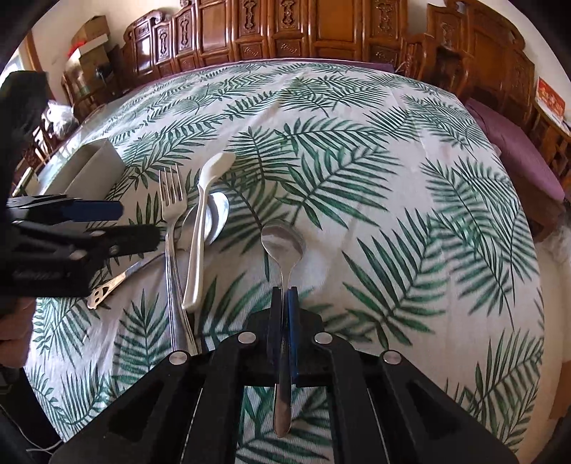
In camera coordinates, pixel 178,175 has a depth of 20.5 centimetres.
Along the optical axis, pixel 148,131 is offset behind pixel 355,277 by 15.4 centimetres.
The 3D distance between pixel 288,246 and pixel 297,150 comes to 11.0 centimetres.
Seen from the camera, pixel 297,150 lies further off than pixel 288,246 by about 5.8 centimetres.
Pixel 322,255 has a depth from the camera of 14.4 centimetres.
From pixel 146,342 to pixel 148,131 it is 33.4 centimetres.
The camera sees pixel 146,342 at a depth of 12.0 centimetres.
